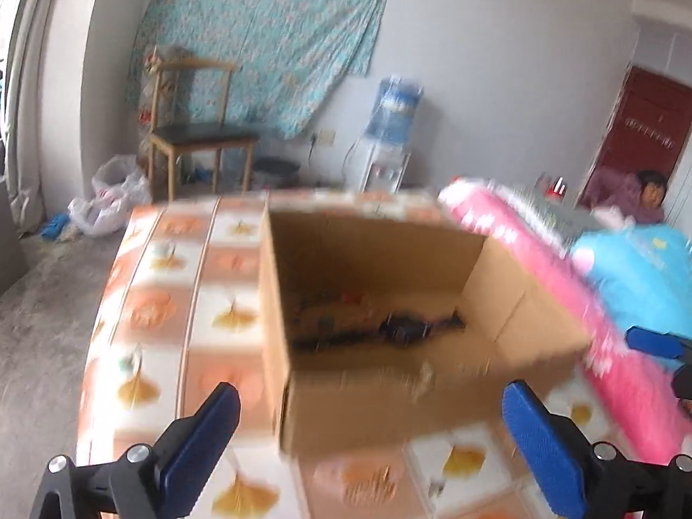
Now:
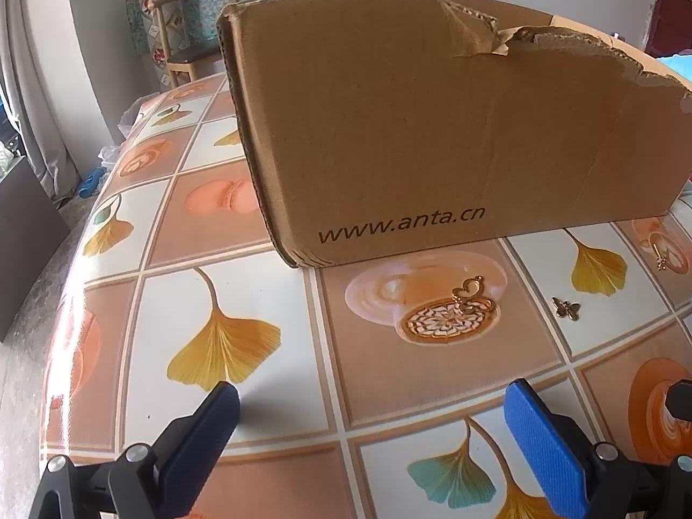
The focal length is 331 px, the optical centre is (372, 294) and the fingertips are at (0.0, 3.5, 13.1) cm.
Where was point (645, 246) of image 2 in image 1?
[505, 439]
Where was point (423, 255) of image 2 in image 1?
[357, 454]
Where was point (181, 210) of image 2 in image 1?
[197, 387]
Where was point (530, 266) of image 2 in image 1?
[419, 462]
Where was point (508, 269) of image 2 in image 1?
[404, 466]
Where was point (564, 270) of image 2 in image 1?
[439, 465]
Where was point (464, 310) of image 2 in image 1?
[376, 489]
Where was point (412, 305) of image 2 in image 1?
[349, 483]
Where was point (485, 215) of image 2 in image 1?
[396, 432]
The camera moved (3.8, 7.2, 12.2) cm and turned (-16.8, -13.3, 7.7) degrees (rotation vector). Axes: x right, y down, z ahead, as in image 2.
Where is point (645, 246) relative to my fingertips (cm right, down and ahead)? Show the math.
In image 1: (505, 439)
Lens distortion: too large to triangulate
Depth ≈ 16.4 cm
Right of the camera ≈ 18.3 cm
Down from the camera ≈ -3.2 cm
Offset = (right, down, depth) − fingertips = (18.3, -3.2, 16.4) − (0.0, 3.5, 13.1) = (18.3, -6.7, 3.3) cm
Is that point where the fingertips would close? no
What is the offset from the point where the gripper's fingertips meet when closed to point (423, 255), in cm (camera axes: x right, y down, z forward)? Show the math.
In image 1: (357, 454)
Lens distortion: too large to triangulate
Depth ≈ 15.5 cm
Right of the camera = (x − centre x) × depth ÷ focal length = (423 − 372) × 15.5 ÷ 331 = 2.4 cm
Down from the camera = (y − centre y) × depth ÷ focal length = (255 − 294) × 15.5 ÷ 331 = -1.8 cm
Offset = (right, down, depth) − fingertips = (2.4, -1.8, 15.5) − (0.0, 3.5, 13.1) = (2.4, -5.3, 2.4) cm
Is that point where the fingertips would close? no
